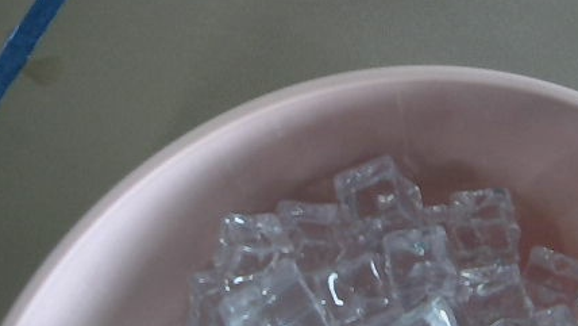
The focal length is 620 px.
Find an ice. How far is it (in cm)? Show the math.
Position in the image: (555, 277)
Edge pixels: (544, 306), (563, 254)
Size in the image = √((563 - 544)² + (306 - 254)²) = 55 px
Actual size ≈ 1.7 cm
Distance from the camera = focal length × actual size / size in the image = 620 × 1.7 / 55 = 19.2 cm
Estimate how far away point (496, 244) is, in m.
0.191
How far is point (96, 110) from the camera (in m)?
0.233
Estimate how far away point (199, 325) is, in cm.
18.2
